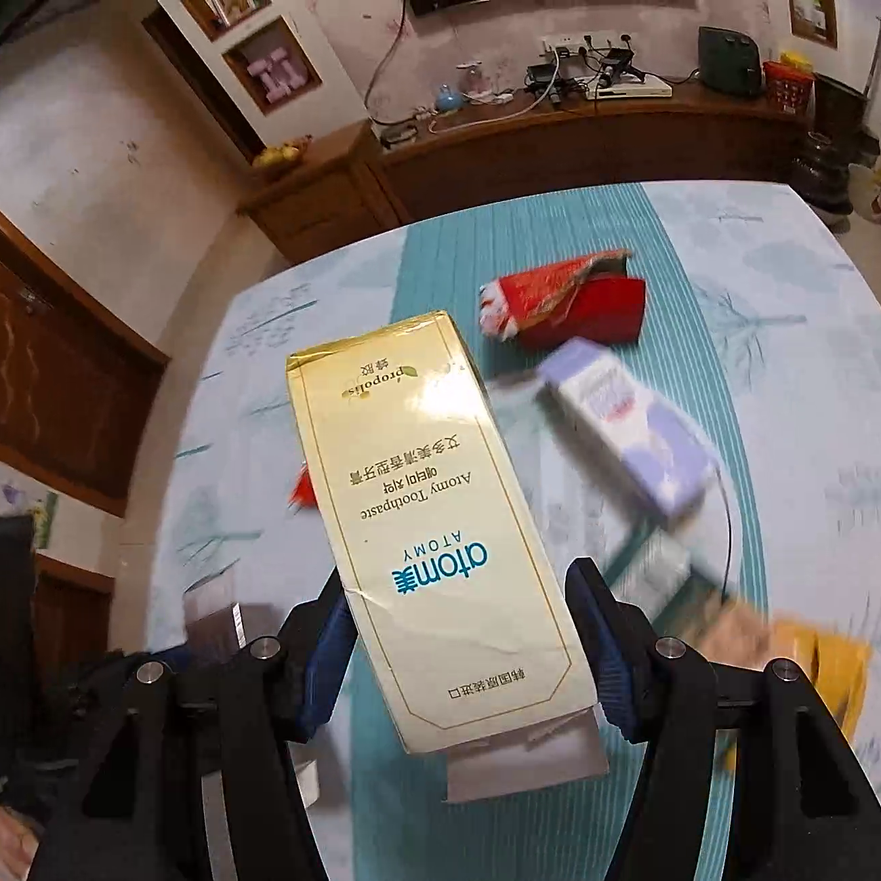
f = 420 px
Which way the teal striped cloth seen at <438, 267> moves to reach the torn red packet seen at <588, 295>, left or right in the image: right.
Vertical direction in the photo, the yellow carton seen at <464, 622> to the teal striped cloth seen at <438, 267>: up.
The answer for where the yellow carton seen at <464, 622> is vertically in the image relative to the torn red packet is down.
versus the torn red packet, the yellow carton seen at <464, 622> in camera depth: closer
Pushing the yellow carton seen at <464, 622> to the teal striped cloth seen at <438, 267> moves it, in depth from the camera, farther
